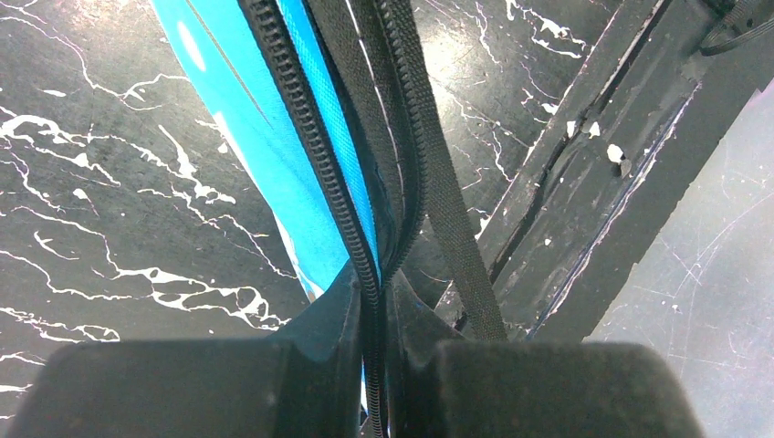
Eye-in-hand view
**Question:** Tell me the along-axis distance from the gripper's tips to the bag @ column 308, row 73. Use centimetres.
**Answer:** 0.7 centimetres

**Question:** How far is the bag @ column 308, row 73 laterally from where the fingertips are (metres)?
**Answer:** left: 0.015 metres

